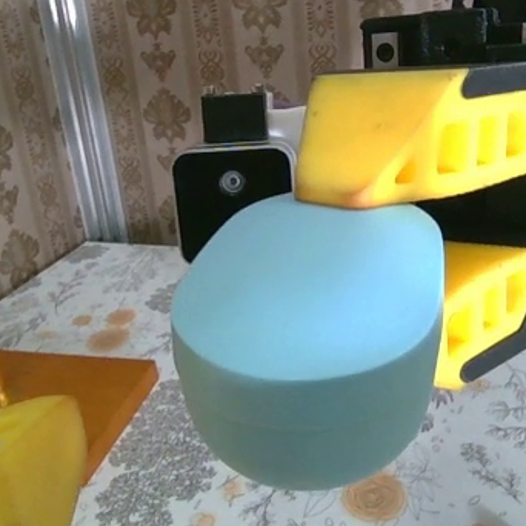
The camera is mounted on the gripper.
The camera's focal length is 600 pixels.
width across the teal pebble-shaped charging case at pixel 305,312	3.6 cm
